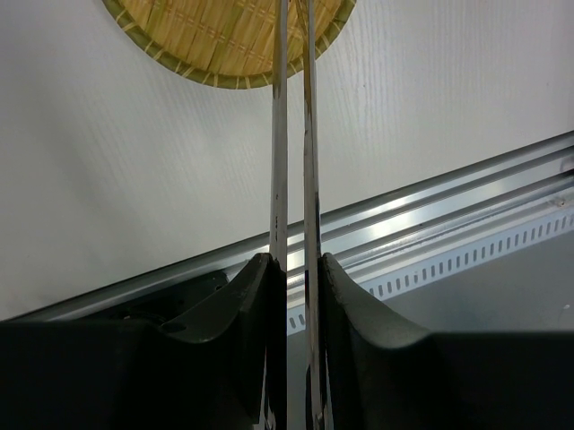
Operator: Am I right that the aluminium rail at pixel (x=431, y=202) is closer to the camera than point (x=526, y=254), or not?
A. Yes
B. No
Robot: A. Yes
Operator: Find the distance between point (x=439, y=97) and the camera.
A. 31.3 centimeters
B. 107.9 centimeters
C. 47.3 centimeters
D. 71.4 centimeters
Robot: A. 31.3 centimeters
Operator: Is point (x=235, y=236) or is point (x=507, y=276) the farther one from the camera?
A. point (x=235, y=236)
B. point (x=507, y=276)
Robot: B. point (x=507, y=276)
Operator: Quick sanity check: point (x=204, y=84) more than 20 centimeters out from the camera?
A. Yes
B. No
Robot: A. Yes
